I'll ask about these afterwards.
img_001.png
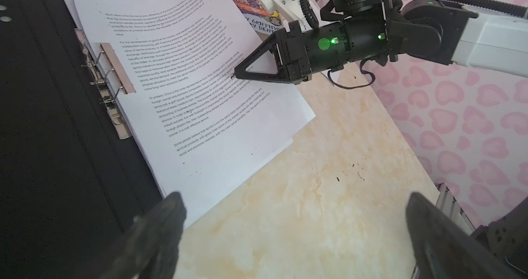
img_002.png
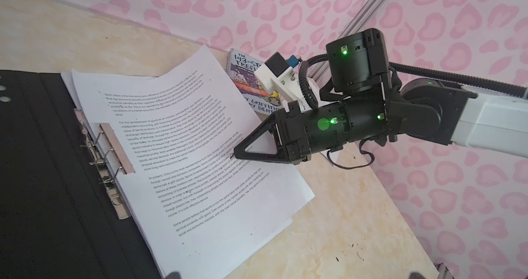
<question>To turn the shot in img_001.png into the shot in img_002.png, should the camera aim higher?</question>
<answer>Yes</answer>
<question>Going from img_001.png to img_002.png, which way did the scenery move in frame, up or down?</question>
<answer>Down</answer>
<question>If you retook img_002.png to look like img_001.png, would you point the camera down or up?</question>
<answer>Down</answer>
